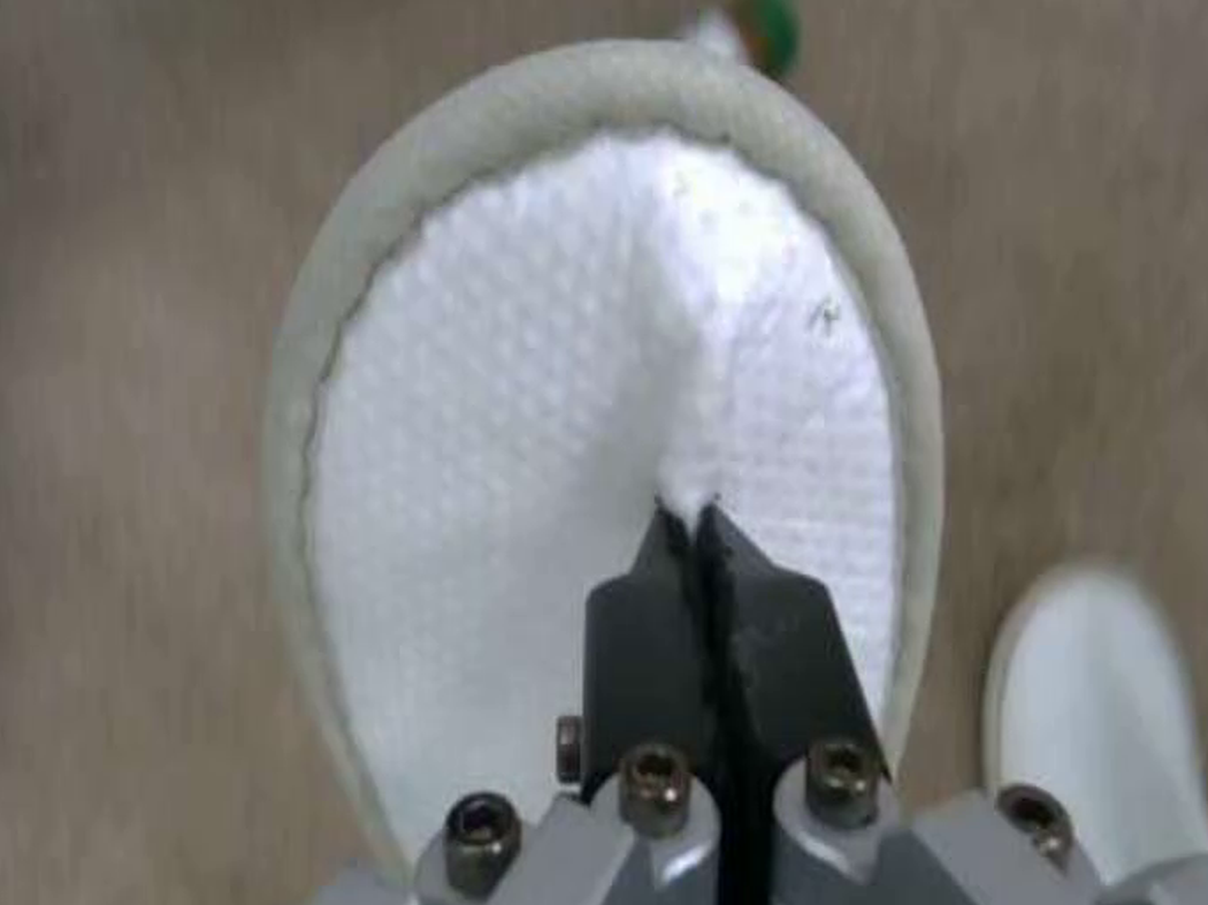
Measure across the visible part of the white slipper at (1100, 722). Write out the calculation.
Physical size ≈ 9.9 cm
Edges: (984, 748), (1191, 702)
Size in pixels = √((1191 - 984)² + (748 - 702)²) = 212 px
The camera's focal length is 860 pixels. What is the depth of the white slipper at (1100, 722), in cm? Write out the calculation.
Distance from the camera = focal length × physical size / size in pixels = 860 × 9.9 / 212 = 40.2 cm
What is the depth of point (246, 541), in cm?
43.9
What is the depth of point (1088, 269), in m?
0.477
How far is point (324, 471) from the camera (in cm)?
15.1
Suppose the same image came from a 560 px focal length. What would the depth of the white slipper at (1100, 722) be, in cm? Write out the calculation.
Distance from the camera = focal length × physical size / size in pixels = 560 × 9.9 / 212 = 26.2 cm
